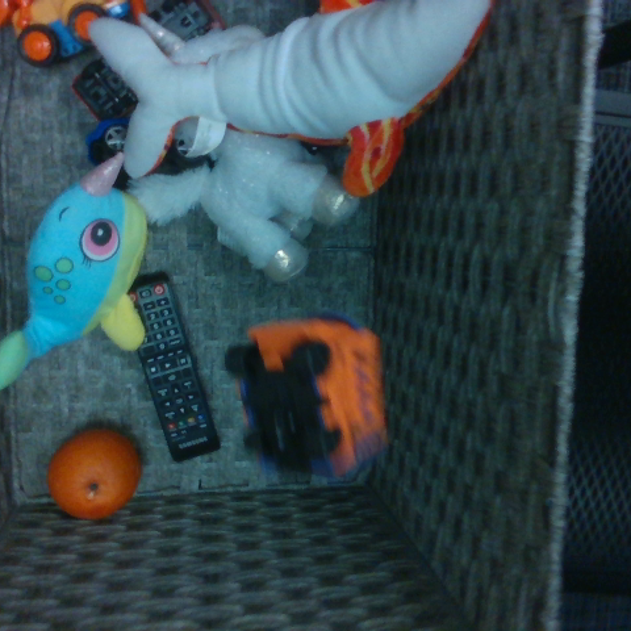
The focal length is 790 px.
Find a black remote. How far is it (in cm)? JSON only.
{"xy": [172, 367], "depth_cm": 65.8}
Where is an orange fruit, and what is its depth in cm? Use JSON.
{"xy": [95, 472], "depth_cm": 62.3}
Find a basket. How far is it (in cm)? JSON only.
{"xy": [473, 263], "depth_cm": 49.6}
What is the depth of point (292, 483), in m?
0.708
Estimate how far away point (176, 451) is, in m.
0.672
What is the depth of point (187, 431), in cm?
66.9
